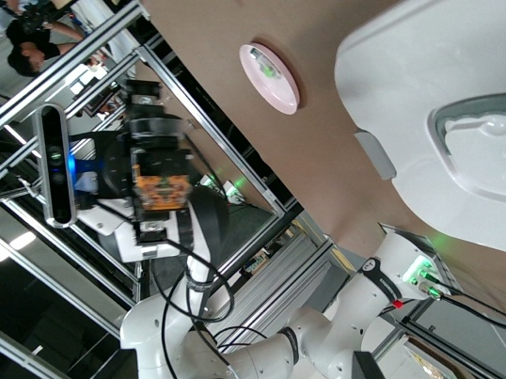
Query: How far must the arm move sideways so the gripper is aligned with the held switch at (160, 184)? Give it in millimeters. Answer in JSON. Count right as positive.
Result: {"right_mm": -88}
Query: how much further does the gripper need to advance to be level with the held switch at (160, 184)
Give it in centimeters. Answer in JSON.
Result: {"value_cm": 17.2}
